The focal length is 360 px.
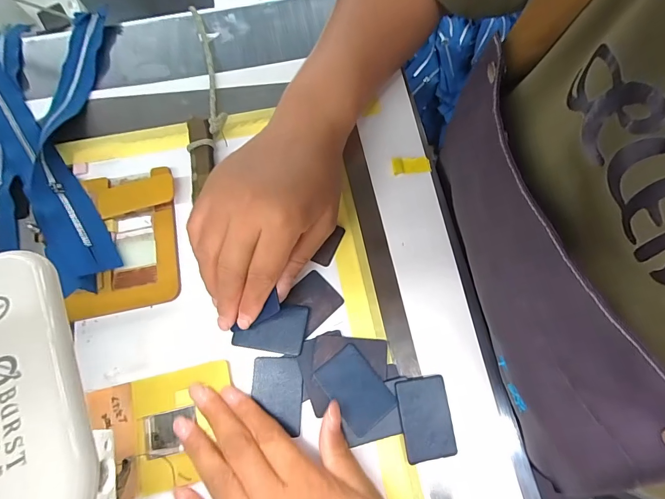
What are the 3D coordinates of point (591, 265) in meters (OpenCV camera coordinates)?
(0.131, 0.008, 0.177)

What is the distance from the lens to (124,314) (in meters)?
0.28

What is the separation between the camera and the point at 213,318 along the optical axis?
26.9 cm

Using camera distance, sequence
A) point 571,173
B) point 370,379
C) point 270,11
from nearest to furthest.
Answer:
1. point 571,173
2. point 370,379
3. point 270,11

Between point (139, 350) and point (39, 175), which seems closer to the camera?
point (139, 350)

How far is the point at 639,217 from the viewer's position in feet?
0.52

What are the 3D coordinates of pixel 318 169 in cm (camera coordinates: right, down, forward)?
(-0.9, -5.3, 24.4)

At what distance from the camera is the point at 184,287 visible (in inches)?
10.93

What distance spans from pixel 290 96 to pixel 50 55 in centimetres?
28.6

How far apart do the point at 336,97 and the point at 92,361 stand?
0.26m

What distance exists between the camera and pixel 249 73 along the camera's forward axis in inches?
13.74

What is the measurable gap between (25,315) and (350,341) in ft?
0.60

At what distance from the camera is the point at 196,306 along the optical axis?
273mm

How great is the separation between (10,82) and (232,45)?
20.2 cm

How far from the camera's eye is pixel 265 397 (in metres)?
0.25

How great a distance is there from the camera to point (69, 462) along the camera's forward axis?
94 mm

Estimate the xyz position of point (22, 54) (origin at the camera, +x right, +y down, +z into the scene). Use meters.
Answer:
(-0.288, -0.181, 0.363)

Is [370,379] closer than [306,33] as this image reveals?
Yes

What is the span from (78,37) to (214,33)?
12.9 centimetres

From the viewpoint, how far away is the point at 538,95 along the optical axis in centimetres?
19.6

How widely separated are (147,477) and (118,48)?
0.37m

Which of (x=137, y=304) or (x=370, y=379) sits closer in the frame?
(x=370, y=379)

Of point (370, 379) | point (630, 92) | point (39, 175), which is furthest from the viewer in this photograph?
point (39, 175)
